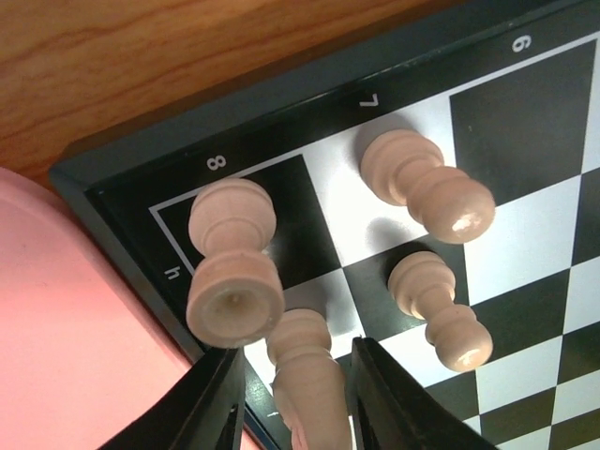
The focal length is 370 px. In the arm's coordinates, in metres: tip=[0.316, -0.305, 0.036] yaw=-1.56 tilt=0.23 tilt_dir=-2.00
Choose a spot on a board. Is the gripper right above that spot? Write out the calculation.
Board: at (507, 100)
Spot straight below the gripper: (299, 359)
Offset right in the picture: about 0.046 m
Offset up in the picture: about 0.062 m
Picture right, in the arm's axes = (cos(yaw), sin(yaw)) = (cos(-1.56), sin(-1.56)) = (0.011, -1.000)
Picture up, in the arm's axes = (-sin(yaw), cos(yaw)) = (1.000, 0.011)
Move = offset right * picture right + offset up * picture up = 0.046 * (0.011, -1.000) + 0.062 * (1.000, 0.011) = (0.063, -0.045) m
Target = tip + move = (0.316, -0.305) + (0.063, -0.045) = (0.379, -0.350) m
Length of the move = sqrt(0.063^2 + (-0.045)^2) = 0.077 m
Lined up (within 0.02 m)? 0.077 >= 0.02, so no
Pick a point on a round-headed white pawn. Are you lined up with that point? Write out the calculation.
Round-headed white pawn: at (309, 397)
Spot straight below the gripper: (299, 359)
Offset right in the picture: about -0.001 m
Offset up in the picture: about 0.006 m (as if seen from straight overhead; perspective puts the point's pixel below the landing spot)
Picture right, in the arm's axes = (cos(yaw), sin(yaw)) = (cos(-1.56), sin(-1.56)) = (0.011, -1.000)
Picture up, in the arm's axes = (-sin(yaw), cos(yaw)) = (1.000, 0.011)
Move = offset right * picture right + offset up * picture up = -0.001 * (0.011, -1.000) + 0.006 * (1.000, 0.011) = (0.006, 0.001) m
Target = tip + move = (0.316, -0.305) + (0.006, 0.001) = (0.322, -0.304) m
Length of the move = sqrt(0.006^2 + 0.001^2) = 0.006 m
Lined up (within 0.02 m)? 0.006 < 0.02, so yes
